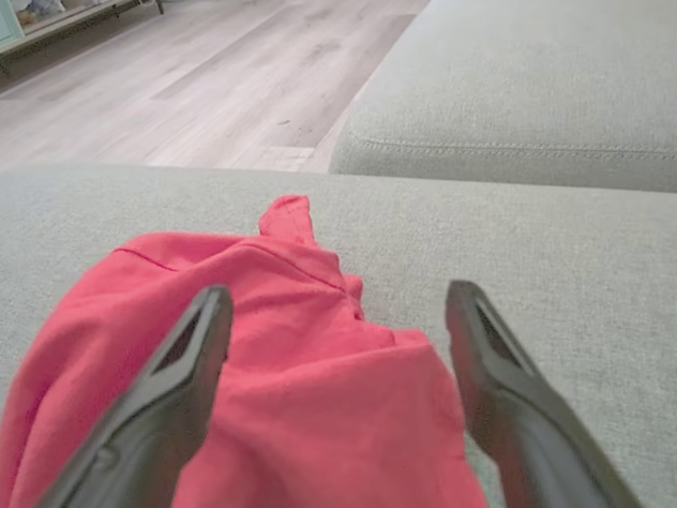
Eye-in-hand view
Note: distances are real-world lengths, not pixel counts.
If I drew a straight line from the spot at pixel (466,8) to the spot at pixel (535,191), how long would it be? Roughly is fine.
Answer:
Around 56 centimetres, point to point.
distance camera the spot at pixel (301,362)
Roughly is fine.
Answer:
About 16 centimetres from the camera.
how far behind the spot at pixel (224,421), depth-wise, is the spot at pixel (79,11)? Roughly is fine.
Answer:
Something like 231 centimetres.
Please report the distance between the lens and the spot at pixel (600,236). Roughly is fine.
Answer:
Roughly 32 centimetres from the viewpoint.
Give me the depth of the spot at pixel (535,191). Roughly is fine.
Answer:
It's 39 centimetres away.
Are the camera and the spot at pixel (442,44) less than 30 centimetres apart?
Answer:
no
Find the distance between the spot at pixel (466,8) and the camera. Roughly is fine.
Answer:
Approximately 84 centimetres.
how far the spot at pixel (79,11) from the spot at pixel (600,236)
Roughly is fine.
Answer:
Somewhere around 276 centimetres.
